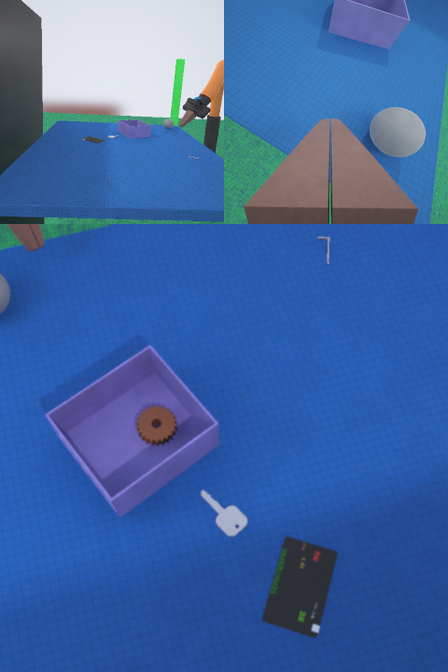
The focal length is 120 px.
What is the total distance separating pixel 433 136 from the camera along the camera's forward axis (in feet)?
0.649

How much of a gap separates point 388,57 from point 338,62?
10.7 centimetres

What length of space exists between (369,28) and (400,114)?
0.179 metres

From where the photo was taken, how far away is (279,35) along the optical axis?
0.201m

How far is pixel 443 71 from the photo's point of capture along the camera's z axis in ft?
0.892

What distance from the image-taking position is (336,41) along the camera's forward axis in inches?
9.05

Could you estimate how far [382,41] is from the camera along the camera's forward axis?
0.245 meters

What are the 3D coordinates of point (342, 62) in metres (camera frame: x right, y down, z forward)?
(0.009, -0.085, 0.212)

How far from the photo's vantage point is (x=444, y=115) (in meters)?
1.402

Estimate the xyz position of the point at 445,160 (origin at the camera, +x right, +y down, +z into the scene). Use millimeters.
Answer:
(979, 439, 1176)

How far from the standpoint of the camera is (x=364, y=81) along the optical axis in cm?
20.8

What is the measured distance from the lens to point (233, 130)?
82.8cm

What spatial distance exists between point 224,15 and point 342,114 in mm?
248

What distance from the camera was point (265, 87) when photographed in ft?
0.524

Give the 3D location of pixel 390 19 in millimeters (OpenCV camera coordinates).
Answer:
(88, -153, 209)

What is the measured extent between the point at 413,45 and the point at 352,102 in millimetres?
221
